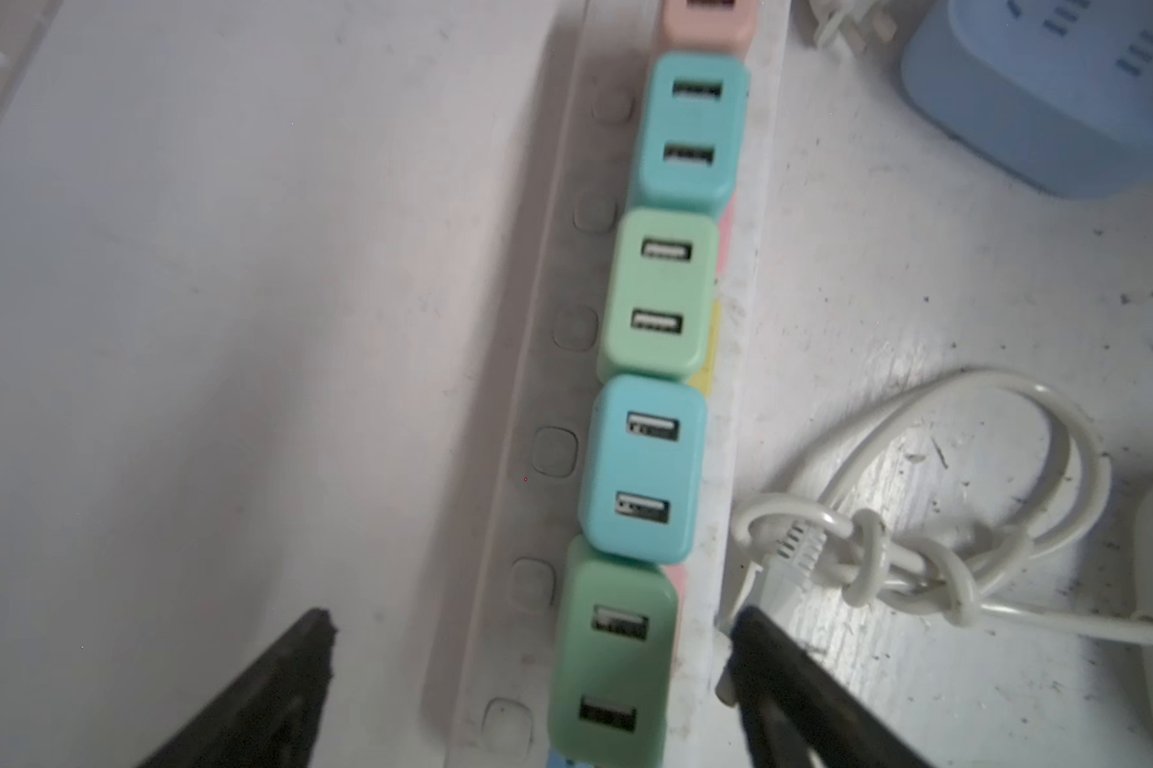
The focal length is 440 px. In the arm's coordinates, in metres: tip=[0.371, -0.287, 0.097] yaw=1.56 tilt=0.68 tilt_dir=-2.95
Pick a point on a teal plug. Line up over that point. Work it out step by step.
Teal plug: pixel (642, 468)
Spot straight below the gripper: (551, 574)
Offset right in the picture ≈ 0.027 m
Offset up in the picture ≈ 0.031 m
Picture right, in the arm's axes = (cos(yaw), sin(yaw)) = (cos(1.56), sin(1.56)) = (0.011, 1.000)
Picture up, in the arm's axes = (-sin(yaw), cos(yaw)) = (-1.000, 0.011)
Move = offset right · picture right + offset up · picture up = 0.027 · (0.011, 1.000) + 0.031 · (-1.000, 0.011) = (-0.031, 0.027) m
Goal = tip + move = (0.371, -0.287) + (-0.031, 0.027) = (0.340, -0.260) m
Length of the move = √((-0.031)² + 0.027²) = 0.041 m
Lined up before moving (within 0.02 m)? 0.041 ≥ 0.02, so no
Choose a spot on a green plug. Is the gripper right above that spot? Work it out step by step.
Green plug: pixel (613, 664)
Spot straight below the gripper: (551, 574)
Offset right in the picture ≈ 0.018 m
Offset up in the picture ≈ -0.009 m
Picture right, in the arm's axes = (cos(yaw), sin(yaw)) = (cos(1.56), sin(1.56)) = (0.011, 1.000)
Picture up, in the arm's axes = (-sin(yaw), cos(yaw)) = (-1.000, 0.011)
Move = offset right · picture right + offset up · picture up = 0.018 · (0.011, 1.000) + (-0.009) · (-1.000, 0.011) = (0.009, 0.018) m
Goal = tip + move = (0.371, -0.287) + (0.009, 0.018) = (0.380, -0.269) m
Length of the move = √(0.009² + 0.018²) = 0.02012 m
Lined up (within 0.02 m)? 0.02012 ≥ 0.02, so no
